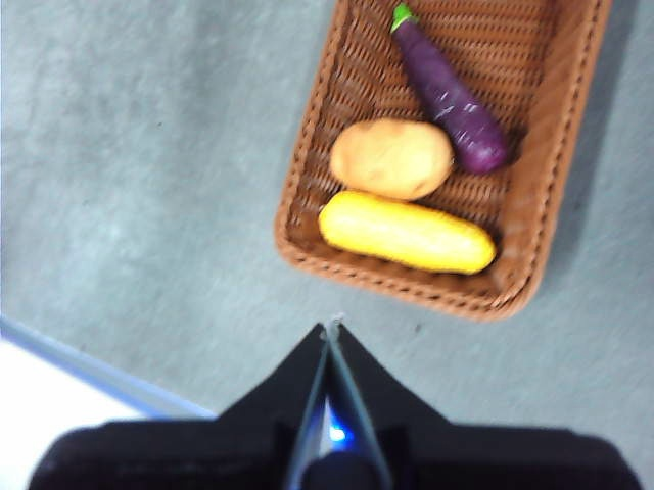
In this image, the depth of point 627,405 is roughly 316 millimeters.
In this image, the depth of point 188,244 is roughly 460 millimeters.
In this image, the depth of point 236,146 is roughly 457 millimeters.
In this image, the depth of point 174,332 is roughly 450 millimeters.
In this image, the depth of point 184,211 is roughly 467 millimeters.
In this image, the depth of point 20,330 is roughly 519 millimeters.
